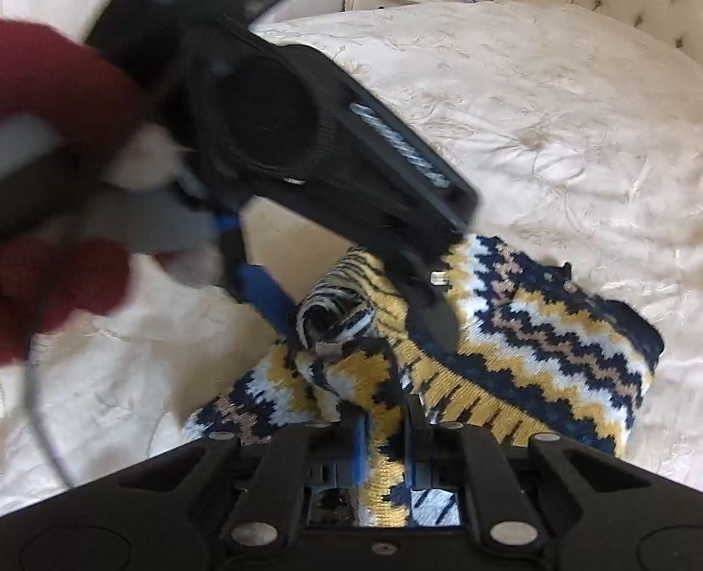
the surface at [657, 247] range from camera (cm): 40.2
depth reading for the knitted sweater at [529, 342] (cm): 24.8
